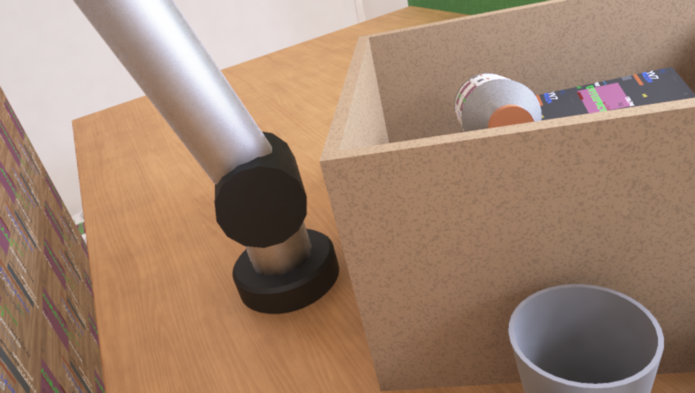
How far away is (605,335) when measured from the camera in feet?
1.245

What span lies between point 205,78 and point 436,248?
0.823 feet

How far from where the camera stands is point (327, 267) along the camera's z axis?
0.585m

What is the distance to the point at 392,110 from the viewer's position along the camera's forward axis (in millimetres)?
646

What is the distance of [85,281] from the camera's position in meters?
1.302

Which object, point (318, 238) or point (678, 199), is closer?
point (678, 199)

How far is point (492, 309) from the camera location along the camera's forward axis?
0.411 metres

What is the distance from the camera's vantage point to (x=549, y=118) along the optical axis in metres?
0.537

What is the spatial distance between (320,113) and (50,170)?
2.069m

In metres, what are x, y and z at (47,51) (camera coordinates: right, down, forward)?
(-1.351, -0.656, 2.516)

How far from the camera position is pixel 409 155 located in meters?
0.353

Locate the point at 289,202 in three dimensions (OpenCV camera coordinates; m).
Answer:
(-0.055, 0.006, 0.530)

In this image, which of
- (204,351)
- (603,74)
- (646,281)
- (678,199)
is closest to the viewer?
(678,199)

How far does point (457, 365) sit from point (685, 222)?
0.195 meters

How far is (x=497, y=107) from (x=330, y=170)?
13.4cm

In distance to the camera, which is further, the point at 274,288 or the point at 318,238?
the point at 318,238

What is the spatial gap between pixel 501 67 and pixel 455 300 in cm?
30.6

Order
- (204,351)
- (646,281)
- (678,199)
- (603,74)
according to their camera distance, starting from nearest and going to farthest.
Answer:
(678,199) → (646,281) → (204,351) → (603,74)

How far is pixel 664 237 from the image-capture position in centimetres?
36.4

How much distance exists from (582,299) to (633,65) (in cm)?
33.2

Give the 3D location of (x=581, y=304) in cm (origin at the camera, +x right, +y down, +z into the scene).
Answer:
(15.9, 7.4, 37.9)

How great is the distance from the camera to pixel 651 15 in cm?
56.4

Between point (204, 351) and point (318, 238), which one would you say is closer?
point (204, 351)
